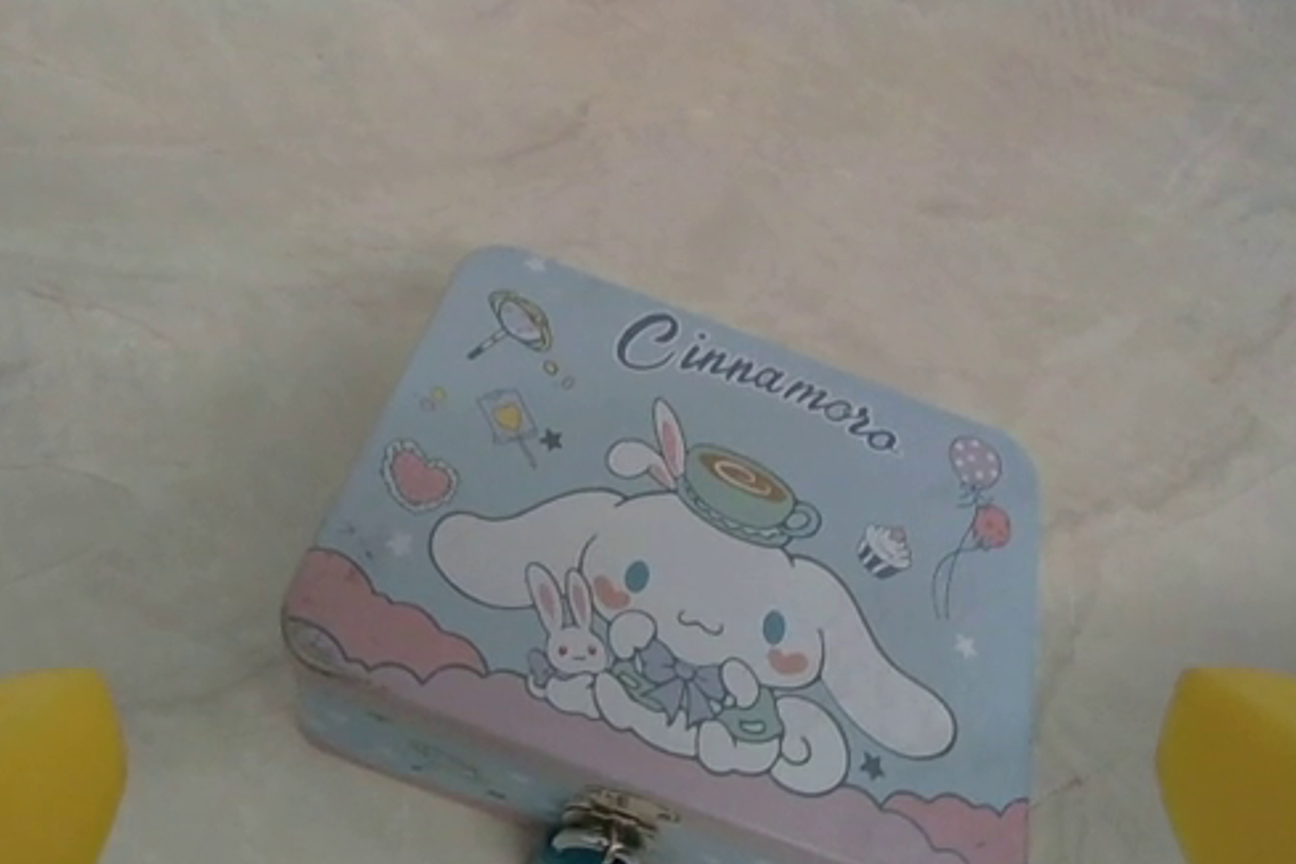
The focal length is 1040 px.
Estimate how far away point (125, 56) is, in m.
0.41
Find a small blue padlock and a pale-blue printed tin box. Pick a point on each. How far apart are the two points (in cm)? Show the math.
Small blue padlock: at (581, 862), depth ≈ 24.9 cm
Pale-blue printed tin box: at (701, 488), depth ≈ 26.4 cm
Gap in the image plane ≈ 9.3 cm
Depth gap = 26.4 − 24.9 = 1.5 cm
Straight-line distance = √(gap in the image plane² + depth gap²) = √(9.3² + 1.5²) = 9.4 cm
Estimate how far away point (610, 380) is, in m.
0.28
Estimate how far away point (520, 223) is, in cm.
40.6
